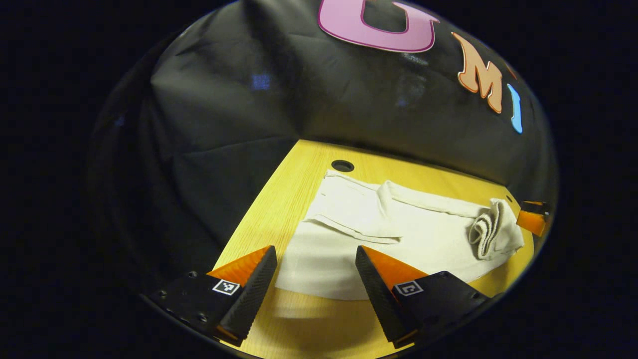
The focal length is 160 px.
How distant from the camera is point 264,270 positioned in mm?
98

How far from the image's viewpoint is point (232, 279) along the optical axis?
6.9cm

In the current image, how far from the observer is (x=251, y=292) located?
0.217 ft

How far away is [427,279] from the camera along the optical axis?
0.197 ft

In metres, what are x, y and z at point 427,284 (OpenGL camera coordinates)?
(0.061, -0.065, -0.055)

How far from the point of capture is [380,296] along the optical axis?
0.218ft

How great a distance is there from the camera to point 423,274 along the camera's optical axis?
0.071m

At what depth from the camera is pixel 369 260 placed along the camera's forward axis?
0.356 feet

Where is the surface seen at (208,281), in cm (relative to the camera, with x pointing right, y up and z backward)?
(-6.2, -6.3, -5.6)

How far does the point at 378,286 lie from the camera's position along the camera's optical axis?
0.243 ft

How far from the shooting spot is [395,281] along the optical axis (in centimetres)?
7.2

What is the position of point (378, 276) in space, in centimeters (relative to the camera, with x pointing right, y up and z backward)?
(3.9, -7.0, -8.2)
